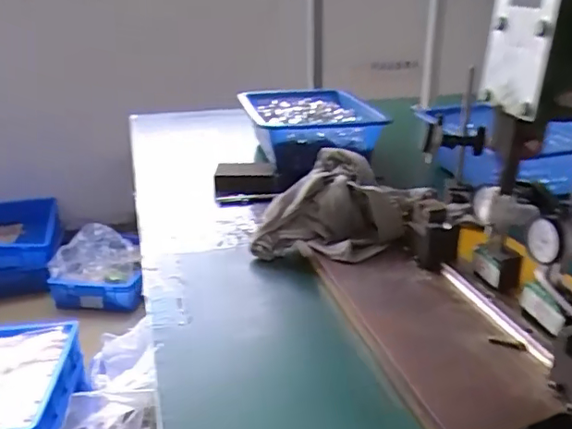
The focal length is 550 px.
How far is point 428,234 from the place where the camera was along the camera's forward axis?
590 millimetres

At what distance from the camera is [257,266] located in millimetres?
670

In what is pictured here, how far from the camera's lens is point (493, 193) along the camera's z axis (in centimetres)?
45.0

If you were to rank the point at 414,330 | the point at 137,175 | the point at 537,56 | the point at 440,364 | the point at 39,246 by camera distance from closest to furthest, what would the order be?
the point at 537,56 < the point at 440,364 < the point at 414,330 < the point at 137,175 < the point at 39,246

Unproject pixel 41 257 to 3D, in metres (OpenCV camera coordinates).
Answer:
(-0.963, 0.169, 2.217)

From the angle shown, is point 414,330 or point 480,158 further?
point 480,158

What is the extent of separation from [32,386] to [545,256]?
49.97 inches

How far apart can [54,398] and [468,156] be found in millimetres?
1184

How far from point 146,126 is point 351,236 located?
105.2cm

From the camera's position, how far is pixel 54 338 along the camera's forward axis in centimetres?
149.0

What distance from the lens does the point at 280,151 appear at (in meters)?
0.936

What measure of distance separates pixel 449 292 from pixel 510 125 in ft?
0.636

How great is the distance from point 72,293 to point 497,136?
1.845 m

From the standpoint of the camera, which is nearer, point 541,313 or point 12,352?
point 541,313

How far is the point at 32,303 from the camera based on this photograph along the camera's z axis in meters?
2.099

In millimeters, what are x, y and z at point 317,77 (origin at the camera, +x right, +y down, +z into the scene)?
(75, -326, 1311)

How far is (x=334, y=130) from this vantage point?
2.973 ft

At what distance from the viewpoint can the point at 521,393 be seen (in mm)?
418

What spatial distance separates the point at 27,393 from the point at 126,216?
1.095 metres

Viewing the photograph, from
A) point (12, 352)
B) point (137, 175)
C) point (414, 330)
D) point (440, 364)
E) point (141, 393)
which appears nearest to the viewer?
point (440, 364)

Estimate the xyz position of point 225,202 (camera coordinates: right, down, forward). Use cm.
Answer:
(-9.1, -1.9, 84.9)

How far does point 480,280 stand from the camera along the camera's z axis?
1.850 ft

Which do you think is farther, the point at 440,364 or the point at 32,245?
the point at 32,245
